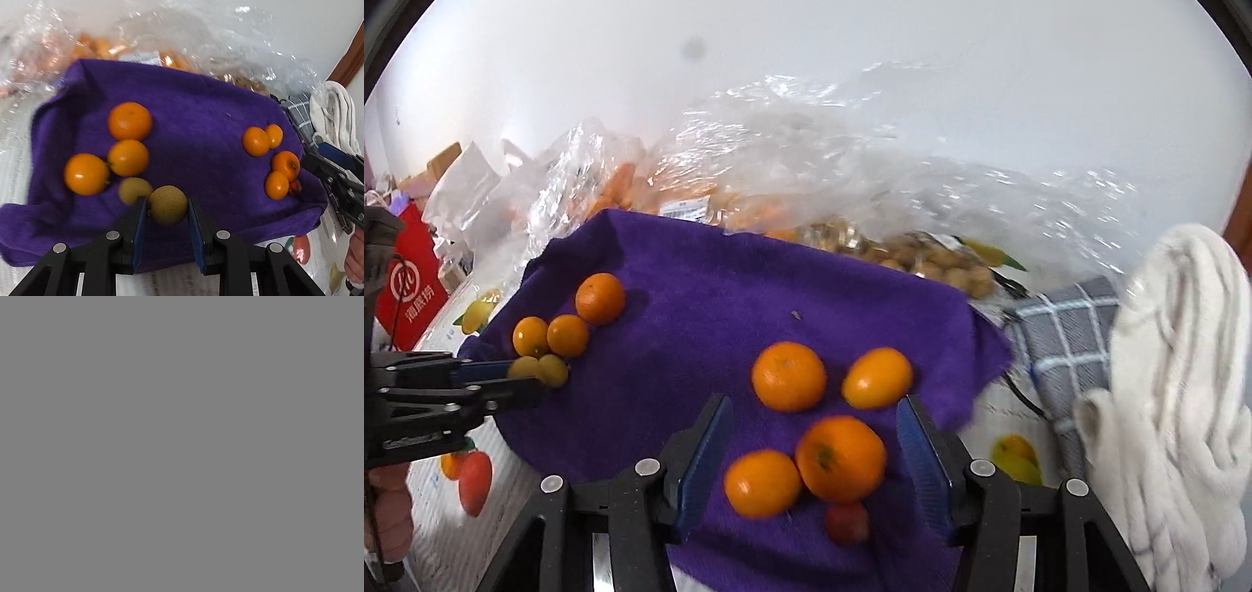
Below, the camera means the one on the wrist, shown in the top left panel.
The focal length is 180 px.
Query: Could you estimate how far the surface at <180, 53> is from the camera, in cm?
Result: I'd estimate 23.5 centimeters.
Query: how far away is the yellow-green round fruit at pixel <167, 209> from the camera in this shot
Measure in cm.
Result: I'd say 10.9 centimeters.
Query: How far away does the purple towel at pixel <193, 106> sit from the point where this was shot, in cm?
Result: Roughly 23.8 centimeters.
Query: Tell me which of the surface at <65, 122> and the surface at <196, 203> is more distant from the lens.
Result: It would be the surface at <65, 122>.
